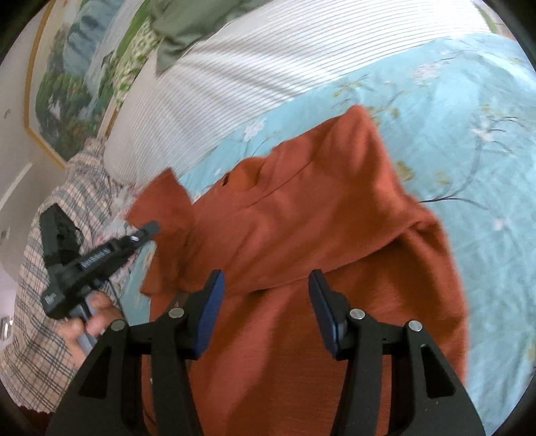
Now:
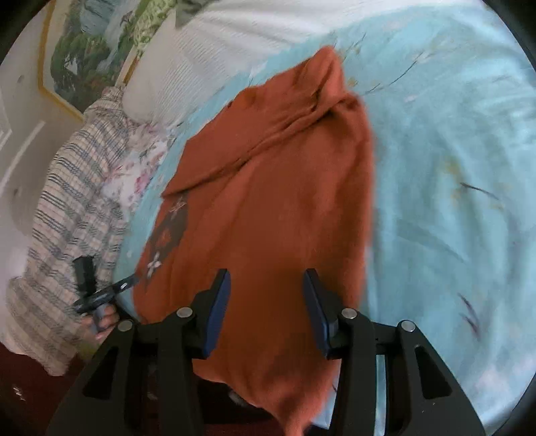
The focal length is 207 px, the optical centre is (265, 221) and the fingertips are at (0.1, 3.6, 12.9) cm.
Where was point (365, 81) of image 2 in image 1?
[425, 172]
